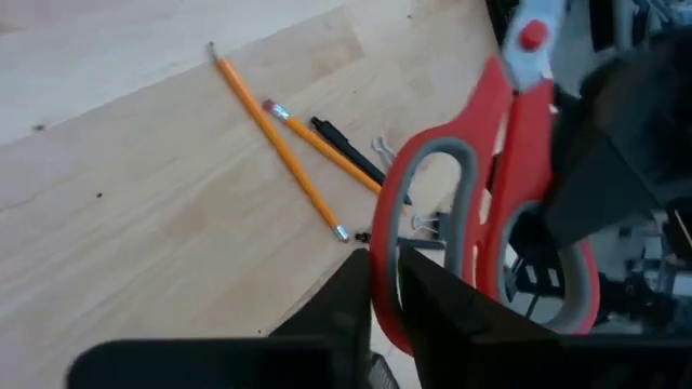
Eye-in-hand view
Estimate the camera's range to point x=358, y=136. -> Roughly 333 mm
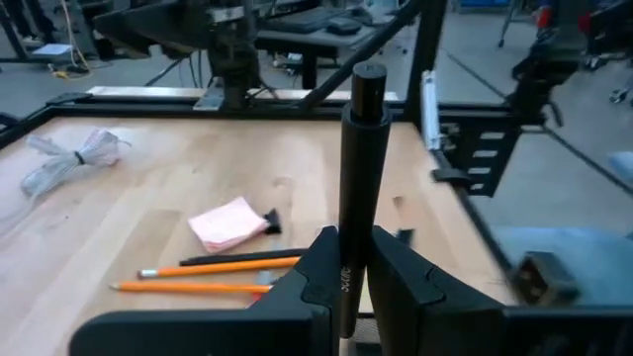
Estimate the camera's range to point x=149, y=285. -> Roughly 314 mm
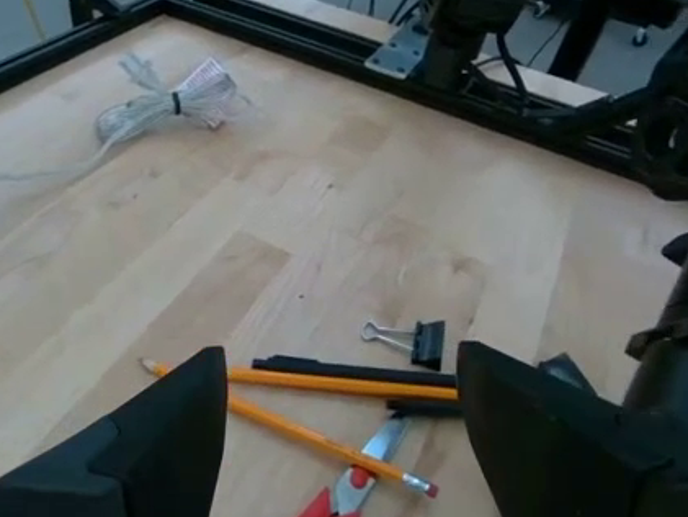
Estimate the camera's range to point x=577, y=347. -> Roughly 390 mm
